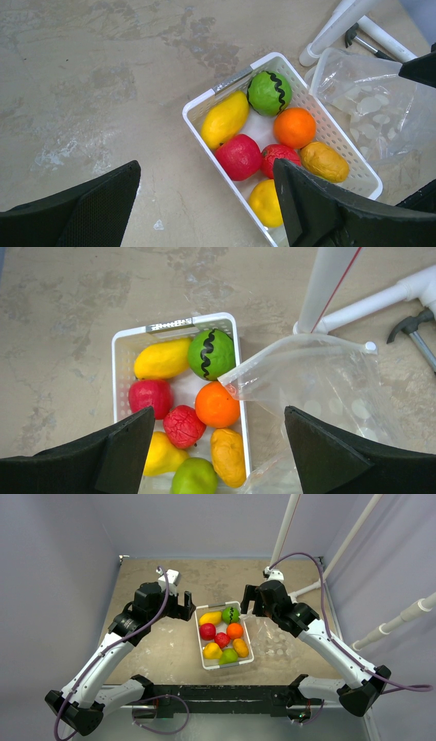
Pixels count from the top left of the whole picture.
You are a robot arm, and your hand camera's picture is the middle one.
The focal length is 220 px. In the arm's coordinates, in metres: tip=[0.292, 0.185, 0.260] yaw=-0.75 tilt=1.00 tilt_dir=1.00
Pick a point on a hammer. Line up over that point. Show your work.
Hammer: pixel (411, 332)
Going straight down, the gripper lands at: (259, 410)
Gap right in the picture ≈ 0.227 m
Gap up in the picture ≈ 0.113 m
Picture right, in the arm's axes = (cos(yaw), sin(yaw)) = (cos(-0.75), sin(-0.75)) = (0.732, -0.682)
Picture up, in the arm's axes = (-sin(yaw), cos(yaw)) = (0.682, 0.732)
Move = gap right × picture right + gap up × picture up = 0.227 × (0.732, -0.682) + 0.113 × (0.682, 0.732) = (0.243, -0.072) m
Target = tip + move = (0.292, 0.185) + (0.243, -0.072) = (0.535, 0.113) m
Distance to move = √(0.243² + (-0.072)²) = 0.253 m
Lined up already (within 0.02 m)? 0.253 ≥ 0.02, so no
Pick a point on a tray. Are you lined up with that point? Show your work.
Tray: pixel (119, 365)
Going straight down, the gripper lands at: (259, 410)
Gap right in the picture ≈ -0.220 m
Gap up in the picture ≈ 0.075 m
Picture right, in the arm's axes = (cos(yaw), sin(yaw)) = (cos(-0.75), sin(-0.75)) = (0.732, -0.682)
Picture up, in the arm's axes = (-sin(yaw), cos(yaw)) = (0.682, 0.732)
Move = gap right × picture right + gap up × picture up = -0.220 × (0.732, -0.682) + 0.075 × (0.682, 0.732) = (-0.110, 0.205) m
Target = tip + move = (0.292, 0.185) + (-0.110, 0.205) = (0.182, 0.390) m
Distance to move = √((-0.110)² + 0.205²) = 0.233 m
Lined up (within 0.02 m)? 0.233 ≥ 0.02, so no
